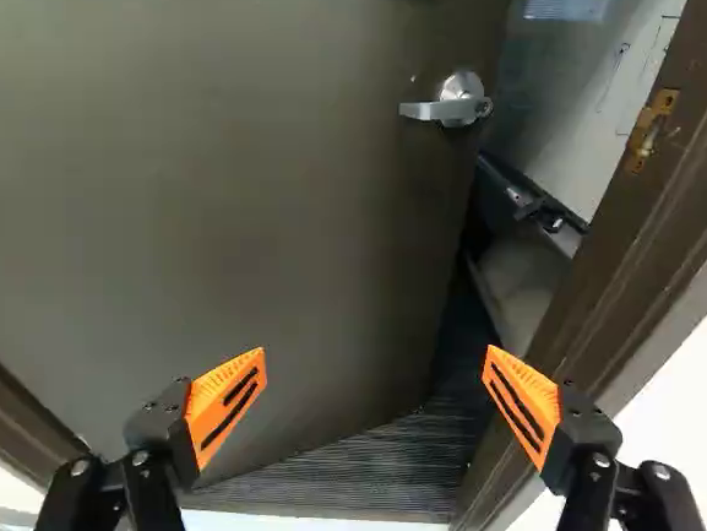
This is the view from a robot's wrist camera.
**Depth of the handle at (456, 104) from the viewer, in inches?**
18.4 inches

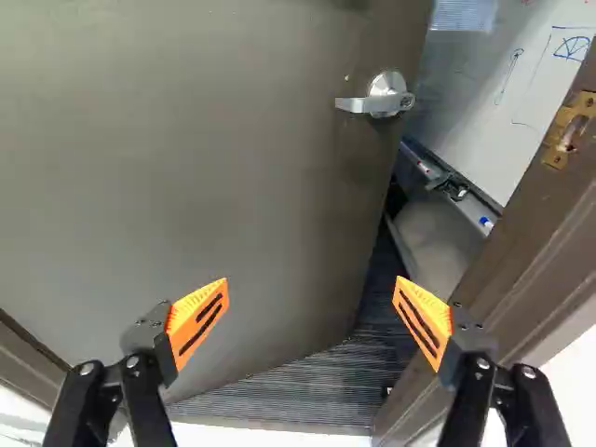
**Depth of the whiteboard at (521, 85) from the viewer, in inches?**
23.9 inches

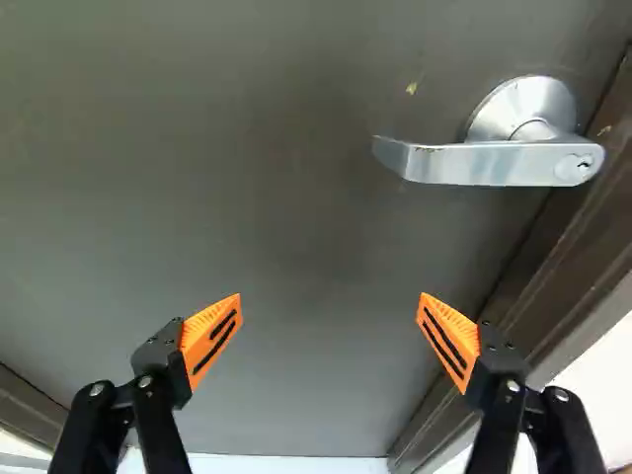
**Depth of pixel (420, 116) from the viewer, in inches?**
7.5 inches

